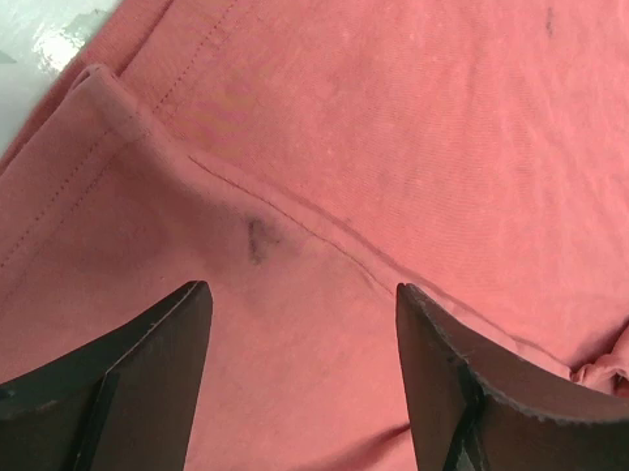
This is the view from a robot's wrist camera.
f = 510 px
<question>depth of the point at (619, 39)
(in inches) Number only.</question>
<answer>11.1</answer>
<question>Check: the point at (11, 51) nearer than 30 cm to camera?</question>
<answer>Yes</answer>
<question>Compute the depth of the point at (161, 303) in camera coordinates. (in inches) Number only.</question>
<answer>4.9</answer>
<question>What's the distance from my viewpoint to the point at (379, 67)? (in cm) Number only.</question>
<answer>19.7</answer>
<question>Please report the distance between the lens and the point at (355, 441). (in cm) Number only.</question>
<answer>26.1</answer>
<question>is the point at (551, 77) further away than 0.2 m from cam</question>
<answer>Yes</answer>
